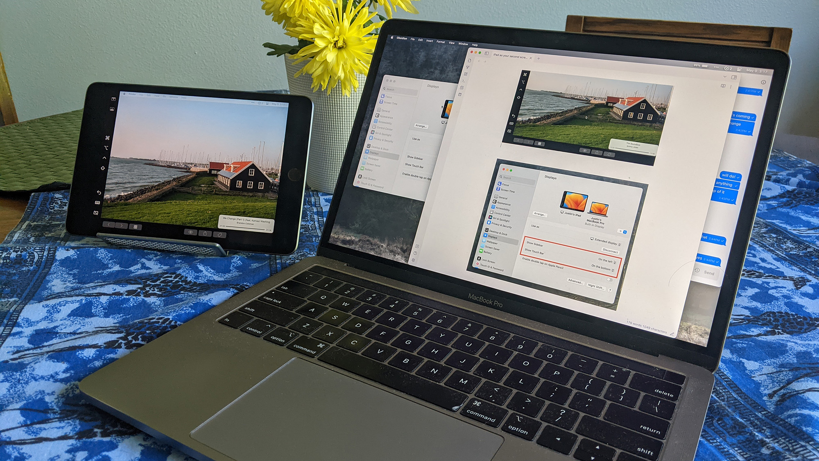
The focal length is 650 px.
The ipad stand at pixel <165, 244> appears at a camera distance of 21.4 in.
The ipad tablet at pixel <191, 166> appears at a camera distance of 21.6 in.
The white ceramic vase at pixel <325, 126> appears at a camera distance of 24.7 in.
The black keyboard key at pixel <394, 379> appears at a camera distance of 15.3 in.
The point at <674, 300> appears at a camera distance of 16.4 in.
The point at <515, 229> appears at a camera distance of 18.0 in.
